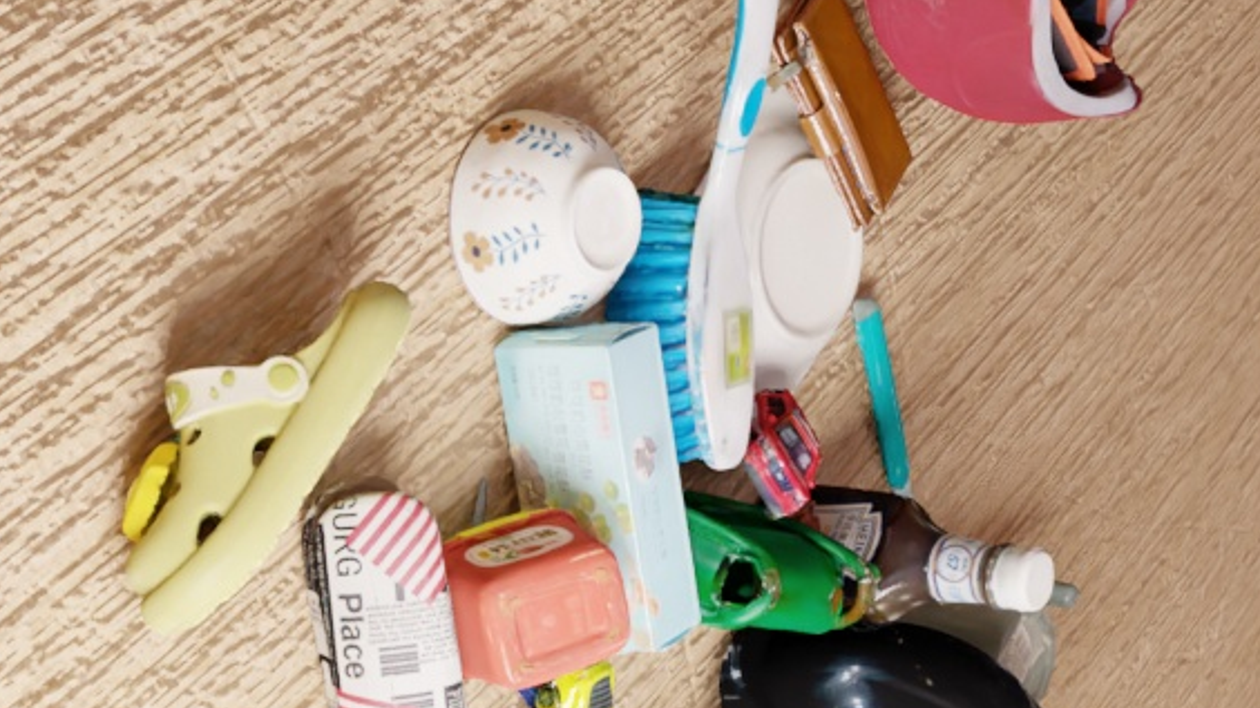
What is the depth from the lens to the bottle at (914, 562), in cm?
122.1
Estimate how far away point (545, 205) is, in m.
1.036
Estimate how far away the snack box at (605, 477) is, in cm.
109.2
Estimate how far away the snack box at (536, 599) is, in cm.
103.4
